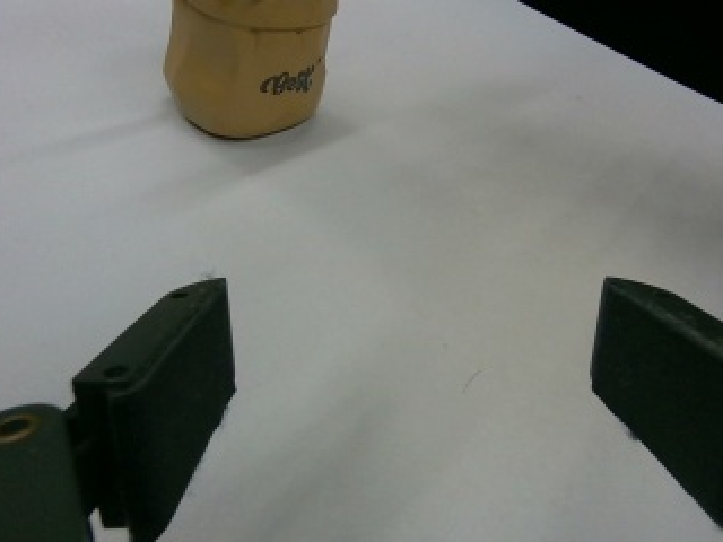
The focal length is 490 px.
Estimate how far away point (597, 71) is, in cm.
46.1
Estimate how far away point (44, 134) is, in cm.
22.9
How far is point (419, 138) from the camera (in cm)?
30.3
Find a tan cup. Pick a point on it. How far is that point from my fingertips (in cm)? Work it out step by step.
Where the fingertips would meet: at (416, 303), depth ~ 11.4 cm
Tan cup: at (247, 44), depth ~ 22.3 cm
Forward = object depth - fingertip depth = 22.3 - 11.4 = 10.9 cm
Right of the fingertips ~ -6.8 cm
Down from the fingertips ~ -11.1 cm
Total distance = sqrt(forward**2 + right**2 + down**2) = sqrt(10.9**2 + (-6.8)**2 + (-11.1)**2) = 17.0 cm
